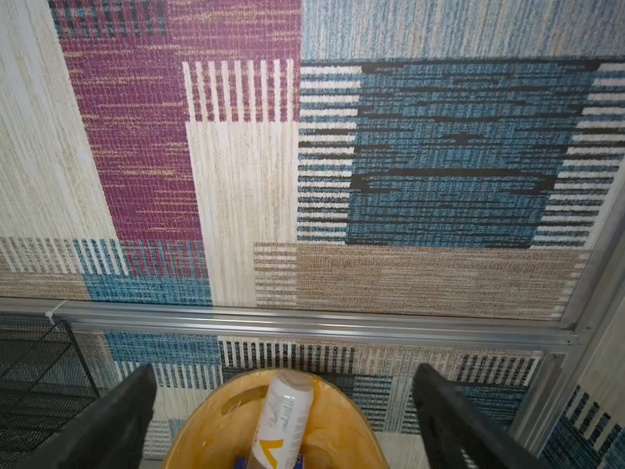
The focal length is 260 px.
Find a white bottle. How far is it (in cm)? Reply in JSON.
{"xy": [283, 421], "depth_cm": 40.0}
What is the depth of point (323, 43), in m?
0.29
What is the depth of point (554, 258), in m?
0.37
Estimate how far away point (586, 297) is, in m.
0.37
